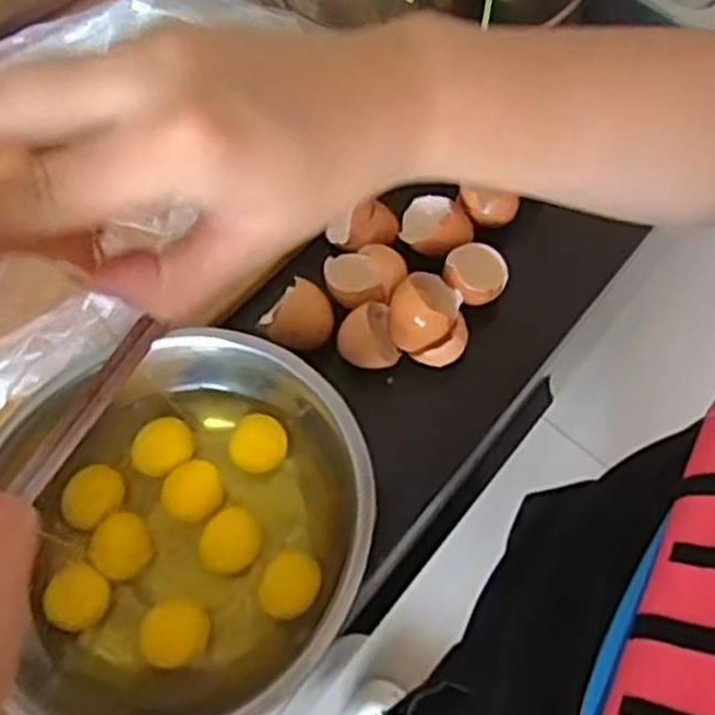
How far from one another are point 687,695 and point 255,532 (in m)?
0.332

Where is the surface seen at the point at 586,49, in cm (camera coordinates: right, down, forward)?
(8.4, -11.3, 28.0)

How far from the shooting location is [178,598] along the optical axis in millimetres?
500

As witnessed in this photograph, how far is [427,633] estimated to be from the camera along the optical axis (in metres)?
1.186

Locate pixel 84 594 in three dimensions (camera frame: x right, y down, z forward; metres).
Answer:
(-0.144, 0.124, 0.496)

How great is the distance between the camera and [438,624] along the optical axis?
3.896 feet

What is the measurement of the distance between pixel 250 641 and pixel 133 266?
30.8 cm

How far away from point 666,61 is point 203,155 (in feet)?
0.616

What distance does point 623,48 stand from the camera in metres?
0.284

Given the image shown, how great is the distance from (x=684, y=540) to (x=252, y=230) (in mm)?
149

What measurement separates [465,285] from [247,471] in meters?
0.176

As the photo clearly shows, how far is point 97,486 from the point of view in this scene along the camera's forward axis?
521mm

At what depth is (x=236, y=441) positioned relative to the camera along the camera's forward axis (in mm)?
518

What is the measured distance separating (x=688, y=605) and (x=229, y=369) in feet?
1.125

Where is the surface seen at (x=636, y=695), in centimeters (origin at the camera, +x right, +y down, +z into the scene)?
(7.2, 8.6, 21.6)

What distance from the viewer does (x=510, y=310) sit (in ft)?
1.885

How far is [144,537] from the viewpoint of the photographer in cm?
51.1

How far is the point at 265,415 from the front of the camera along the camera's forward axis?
1.717 ft
